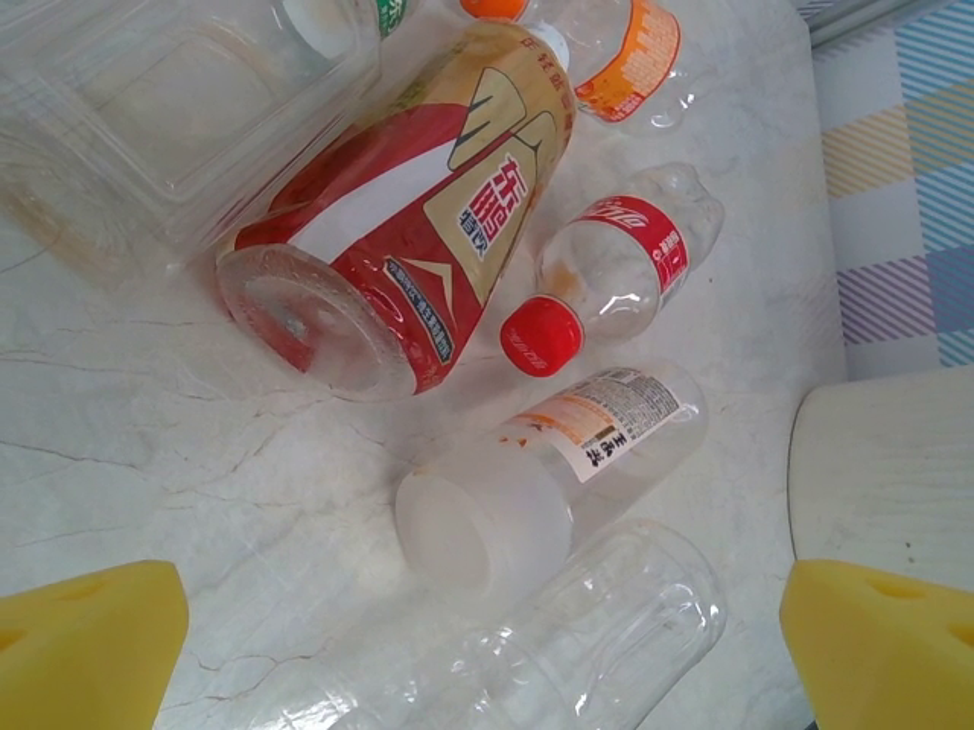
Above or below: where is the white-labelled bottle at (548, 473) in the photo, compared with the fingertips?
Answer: Above
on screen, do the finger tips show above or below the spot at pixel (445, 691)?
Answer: Above
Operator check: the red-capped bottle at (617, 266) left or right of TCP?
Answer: Right
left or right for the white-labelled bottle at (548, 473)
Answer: Right
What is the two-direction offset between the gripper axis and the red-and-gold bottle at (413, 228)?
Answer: Left: 0.7 inches and up: 1.4 inches
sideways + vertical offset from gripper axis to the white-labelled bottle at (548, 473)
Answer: Right: 0.9 inches and down: 2.0 inches
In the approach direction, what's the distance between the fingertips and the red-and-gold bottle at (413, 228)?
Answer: 3.8 inches
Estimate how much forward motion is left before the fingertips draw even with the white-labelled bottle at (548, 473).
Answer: 4.0 inches
